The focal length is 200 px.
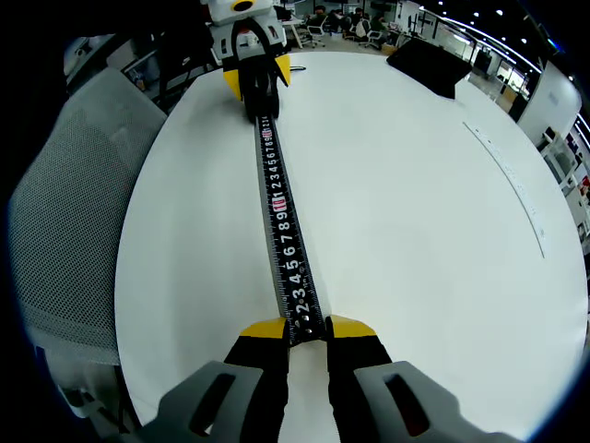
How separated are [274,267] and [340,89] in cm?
31.4

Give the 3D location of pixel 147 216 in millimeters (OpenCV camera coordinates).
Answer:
(-178, -12, 174)

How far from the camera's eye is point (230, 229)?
161 millimetres

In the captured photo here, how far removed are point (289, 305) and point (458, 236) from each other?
16.8 centimetres

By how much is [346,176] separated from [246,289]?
0.133 m

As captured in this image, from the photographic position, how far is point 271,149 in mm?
192

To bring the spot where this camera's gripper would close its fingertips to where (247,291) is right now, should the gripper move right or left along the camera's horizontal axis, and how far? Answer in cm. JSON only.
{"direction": "left", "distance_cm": 4.5}

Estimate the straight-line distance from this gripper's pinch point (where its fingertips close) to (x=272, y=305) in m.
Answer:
0.027

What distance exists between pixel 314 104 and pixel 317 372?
1.026 feet

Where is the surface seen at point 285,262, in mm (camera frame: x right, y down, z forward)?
(-12, 26, 139)

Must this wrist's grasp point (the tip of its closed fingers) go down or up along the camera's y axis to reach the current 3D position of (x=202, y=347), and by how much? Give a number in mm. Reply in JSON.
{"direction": "down", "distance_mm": 32}

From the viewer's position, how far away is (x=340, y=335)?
8.0cm

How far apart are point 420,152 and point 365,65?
0.365m

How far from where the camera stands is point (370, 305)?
0.419 feet

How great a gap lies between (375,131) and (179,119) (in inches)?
13.25

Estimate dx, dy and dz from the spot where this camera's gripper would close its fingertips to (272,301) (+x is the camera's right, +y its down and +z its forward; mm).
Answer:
(-25, -8, 7)

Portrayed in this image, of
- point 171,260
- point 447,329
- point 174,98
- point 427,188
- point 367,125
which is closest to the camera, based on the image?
point 447,329

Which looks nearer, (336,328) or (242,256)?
(336,328)

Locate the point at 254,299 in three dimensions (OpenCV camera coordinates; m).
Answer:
(-0.035, 0.053, 0.134)

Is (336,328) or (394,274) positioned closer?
(336,328)

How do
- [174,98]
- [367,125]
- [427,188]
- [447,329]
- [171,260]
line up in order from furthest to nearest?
[174,98] > [367,125] > [427,188] > [171,260] > [447,329]

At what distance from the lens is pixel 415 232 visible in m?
0.151

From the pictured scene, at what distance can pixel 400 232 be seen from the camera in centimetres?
15.2

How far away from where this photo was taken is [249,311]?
13.0cm

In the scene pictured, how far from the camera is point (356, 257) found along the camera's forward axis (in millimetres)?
144

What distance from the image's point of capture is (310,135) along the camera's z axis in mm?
212

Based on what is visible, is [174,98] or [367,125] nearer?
[367,125]
